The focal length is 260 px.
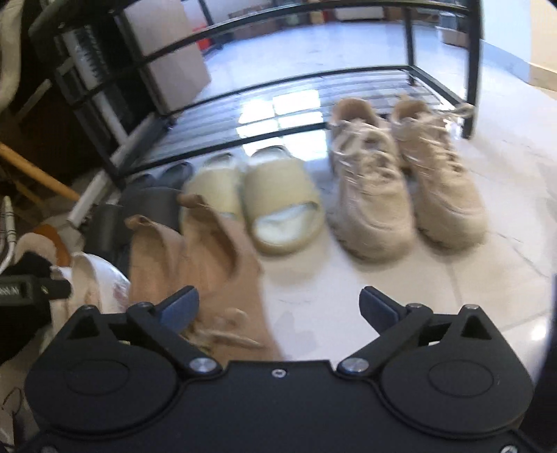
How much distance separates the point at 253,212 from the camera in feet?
1.058

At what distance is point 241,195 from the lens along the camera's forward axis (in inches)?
14.10

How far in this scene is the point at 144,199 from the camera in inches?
14.77

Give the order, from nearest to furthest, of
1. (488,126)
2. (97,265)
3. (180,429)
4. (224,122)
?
(180,429)
(97,265)
(488,126)
(224,122)

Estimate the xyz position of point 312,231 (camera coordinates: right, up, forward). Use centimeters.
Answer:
(3.8, -0.1, 30.3)

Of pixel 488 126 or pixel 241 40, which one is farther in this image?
pixel 241 40

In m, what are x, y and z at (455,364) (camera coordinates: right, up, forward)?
(0.044, -0.034, 0.048)

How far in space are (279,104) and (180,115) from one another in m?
0.378

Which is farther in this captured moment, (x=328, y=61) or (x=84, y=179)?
(x=328, y=61)

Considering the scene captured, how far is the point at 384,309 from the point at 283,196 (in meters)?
0.226

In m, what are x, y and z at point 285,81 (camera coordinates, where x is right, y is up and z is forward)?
(0.015, 0.405, 0.623)

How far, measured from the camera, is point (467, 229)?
8.60 inches

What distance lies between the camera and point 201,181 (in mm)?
356

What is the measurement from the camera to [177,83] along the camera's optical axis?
768mm

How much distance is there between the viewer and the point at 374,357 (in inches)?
2.31

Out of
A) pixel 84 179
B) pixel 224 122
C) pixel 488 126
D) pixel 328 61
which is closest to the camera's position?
pixel 488 126

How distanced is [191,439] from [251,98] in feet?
2.551

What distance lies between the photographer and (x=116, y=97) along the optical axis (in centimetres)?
56.9

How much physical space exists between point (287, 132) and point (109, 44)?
622 millimetres

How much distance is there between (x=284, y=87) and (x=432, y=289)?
671 mm

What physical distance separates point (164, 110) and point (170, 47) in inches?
18.00

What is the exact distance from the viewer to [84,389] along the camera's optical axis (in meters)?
0.037
